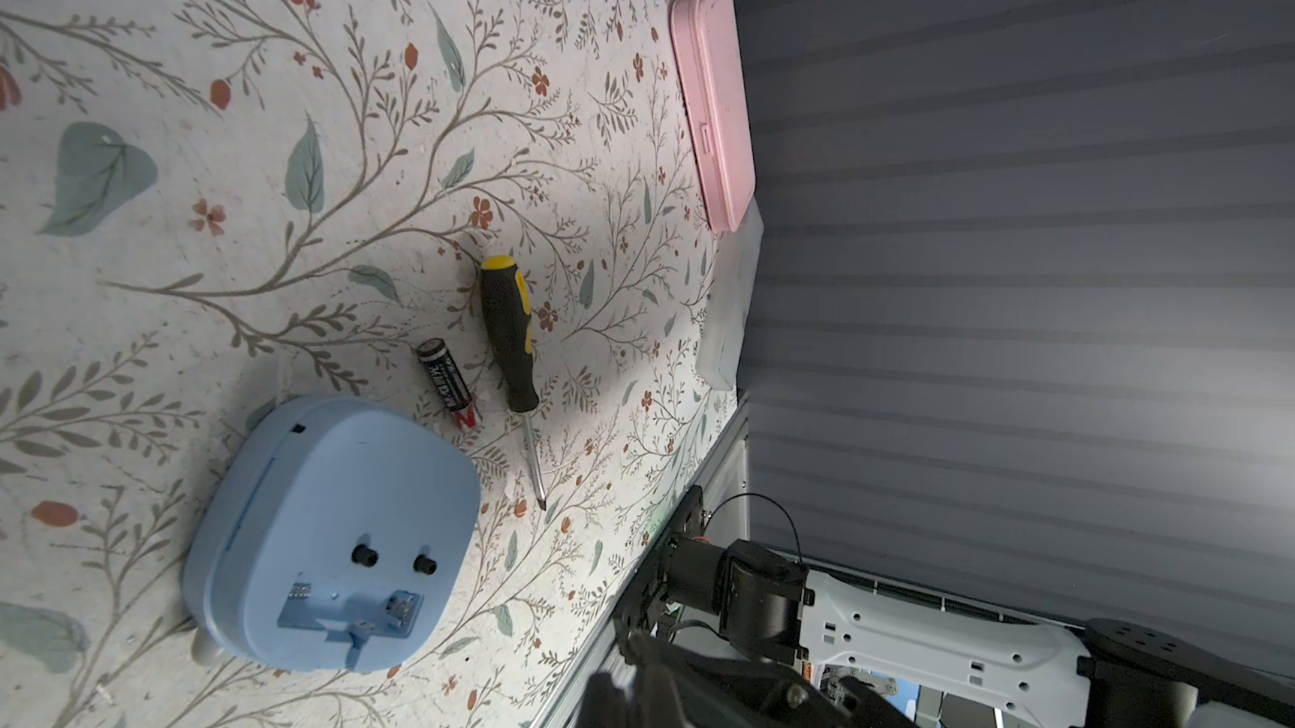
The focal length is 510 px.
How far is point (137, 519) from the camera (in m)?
0.156
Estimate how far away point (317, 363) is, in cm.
19.8
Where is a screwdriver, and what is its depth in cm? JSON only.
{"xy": [510, 344], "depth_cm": 26.6}
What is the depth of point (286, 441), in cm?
16.8
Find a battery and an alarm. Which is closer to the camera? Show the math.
Battery: at (448, 385), depth ≈ 24.3 cm
Alarm: at (338, 530), depth ≈ 17.3 cm
Comparison: 17.3 < 24.3
Closer to the camera: alarm
